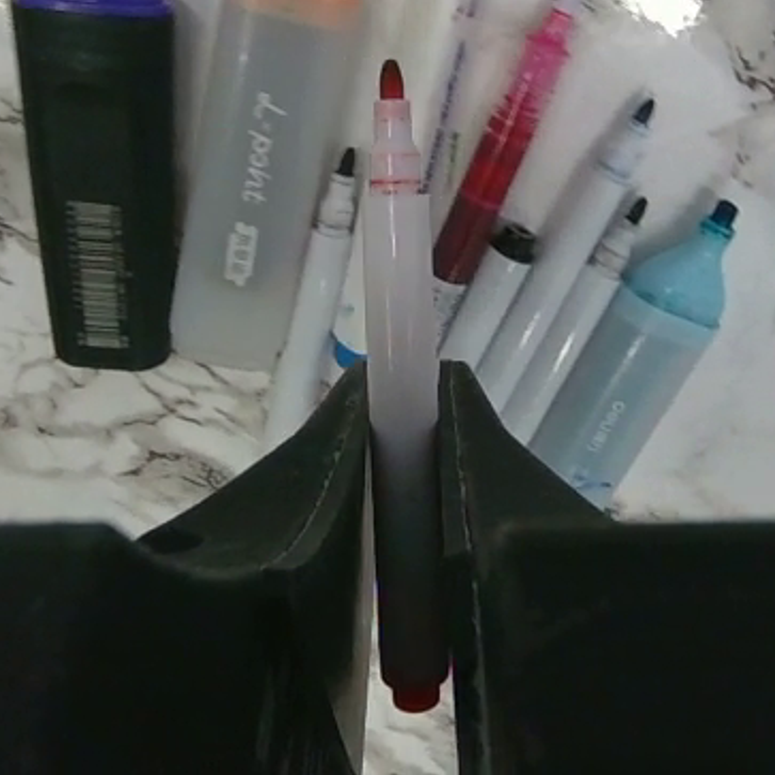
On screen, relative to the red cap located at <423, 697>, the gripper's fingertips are higher.
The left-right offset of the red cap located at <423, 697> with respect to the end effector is 3 millimeters right.
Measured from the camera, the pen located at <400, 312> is 114 millimeters away.
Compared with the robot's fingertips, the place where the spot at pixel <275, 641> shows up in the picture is lower.
